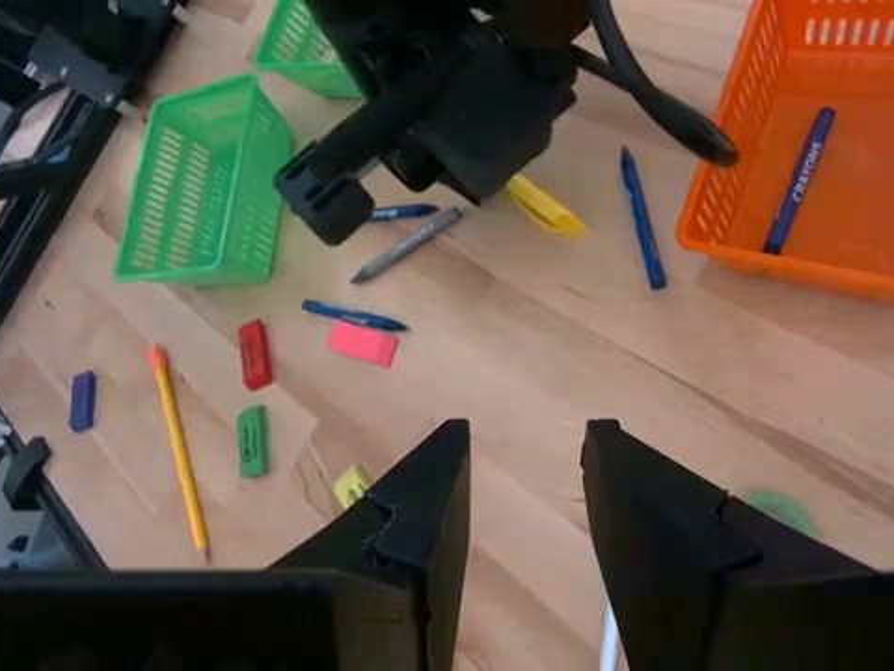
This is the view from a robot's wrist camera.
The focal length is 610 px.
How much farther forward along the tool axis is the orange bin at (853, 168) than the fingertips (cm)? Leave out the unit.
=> 20.9
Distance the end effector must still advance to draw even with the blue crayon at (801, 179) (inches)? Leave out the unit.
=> 8.3
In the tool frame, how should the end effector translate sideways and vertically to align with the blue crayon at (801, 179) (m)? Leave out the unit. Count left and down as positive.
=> [-0.150, -0.026]
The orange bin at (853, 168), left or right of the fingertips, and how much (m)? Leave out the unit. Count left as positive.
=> -0.174
